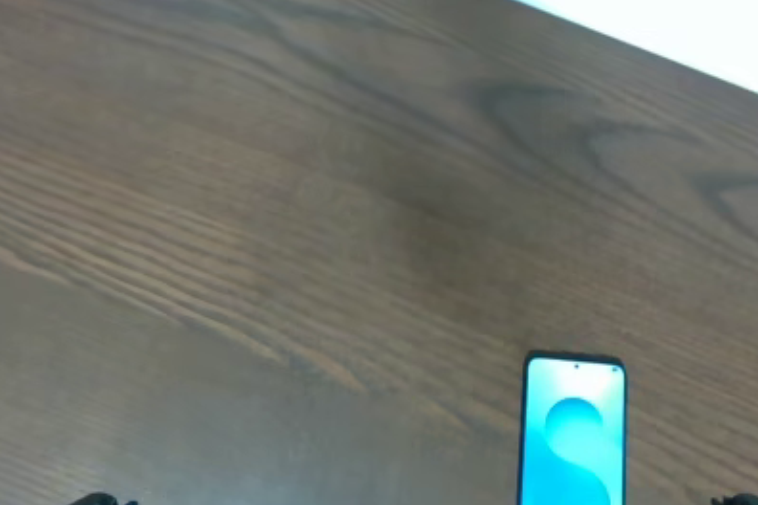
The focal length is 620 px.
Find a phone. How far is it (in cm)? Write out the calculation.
Pixel: (575, 385)
Edge pixels: (519, 470), (625, 474)
Apparent span = √((625 - 519)² + (474 - 470)²) = 106 px
Actual span ≈ 7.5 cm
Distance = focal length · actual span / apparent span = 620 · 7.5 / 106 = 43.9 cm
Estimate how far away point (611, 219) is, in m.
0.487
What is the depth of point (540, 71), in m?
0.509
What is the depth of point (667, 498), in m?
0.444
